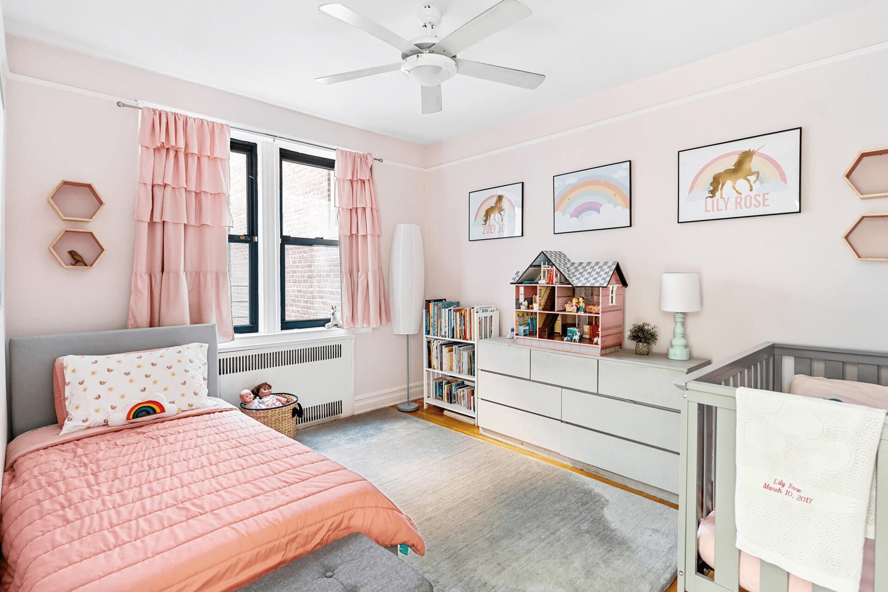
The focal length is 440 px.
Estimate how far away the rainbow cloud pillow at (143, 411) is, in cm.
231.2
